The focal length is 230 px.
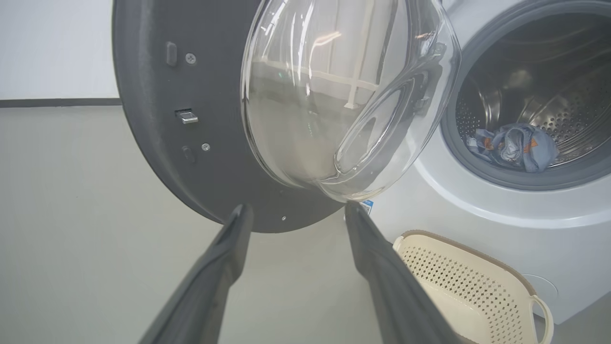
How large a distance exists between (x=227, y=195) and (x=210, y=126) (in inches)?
3.02

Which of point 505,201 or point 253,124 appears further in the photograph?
point 505,201

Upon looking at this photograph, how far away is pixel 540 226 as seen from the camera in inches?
17.47

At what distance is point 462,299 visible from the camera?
21.75 inches

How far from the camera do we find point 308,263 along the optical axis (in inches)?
23.54

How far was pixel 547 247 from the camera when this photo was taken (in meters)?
0.45

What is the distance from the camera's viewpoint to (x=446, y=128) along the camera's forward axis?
0.48 meters

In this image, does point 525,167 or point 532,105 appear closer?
point 525,167

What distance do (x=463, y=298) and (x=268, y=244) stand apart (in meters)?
0.50

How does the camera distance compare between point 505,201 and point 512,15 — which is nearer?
point 512,15

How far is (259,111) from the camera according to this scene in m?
0.21

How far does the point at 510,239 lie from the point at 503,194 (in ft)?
0.33

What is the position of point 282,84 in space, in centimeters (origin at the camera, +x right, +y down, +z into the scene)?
(-2.1, -7.2, 20.7)

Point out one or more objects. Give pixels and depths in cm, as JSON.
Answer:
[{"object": "basket", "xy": [458, 267], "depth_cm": 54.4}, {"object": "clothes", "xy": [516, 145], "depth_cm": 47.3}]

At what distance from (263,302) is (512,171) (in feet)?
1.94

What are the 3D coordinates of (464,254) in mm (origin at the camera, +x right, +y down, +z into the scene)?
(364, 203, 528)

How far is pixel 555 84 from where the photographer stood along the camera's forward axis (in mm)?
585

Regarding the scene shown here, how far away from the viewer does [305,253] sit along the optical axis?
2.039ft
